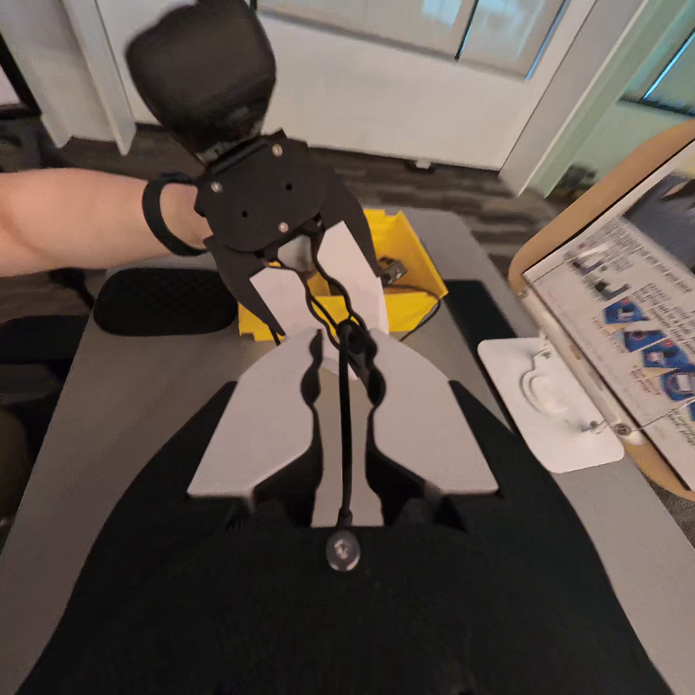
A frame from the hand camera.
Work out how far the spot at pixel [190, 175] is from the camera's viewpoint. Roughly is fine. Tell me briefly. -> Roughly 78 in from the viewpoint.
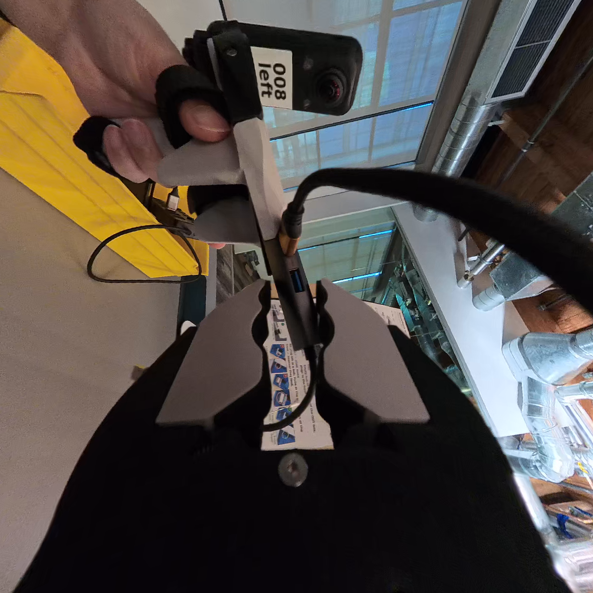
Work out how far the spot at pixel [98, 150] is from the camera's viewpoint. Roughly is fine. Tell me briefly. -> Roughly 6 in from the viewpoint.
